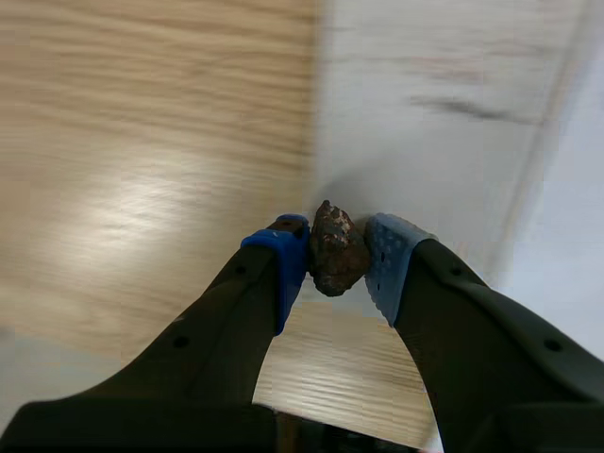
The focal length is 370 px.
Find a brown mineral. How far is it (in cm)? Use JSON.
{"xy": [335, 249], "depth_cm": 12.6}
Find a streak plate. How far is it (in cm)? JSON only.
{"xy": [415, 160], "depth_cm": 10.5}
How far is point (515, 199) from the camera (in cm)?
10.3
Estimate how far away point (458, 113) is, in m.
0.097
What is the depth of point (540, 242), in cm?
11.6
